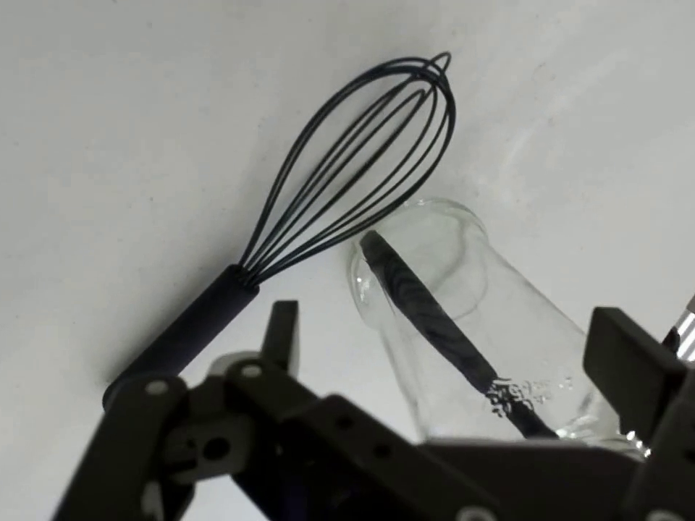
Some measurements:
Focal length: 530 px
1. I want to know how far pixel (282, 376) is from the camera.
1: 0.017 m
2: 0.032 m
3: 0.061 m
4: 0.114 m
4
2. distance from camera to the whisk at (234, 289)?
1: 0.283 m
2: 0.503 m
1
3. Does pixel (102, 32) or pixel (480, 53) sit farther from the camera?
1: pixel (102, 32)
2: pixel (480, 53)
2
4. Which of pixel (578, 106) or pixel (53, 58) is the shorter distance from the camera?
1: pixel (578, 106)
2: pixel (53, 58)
2
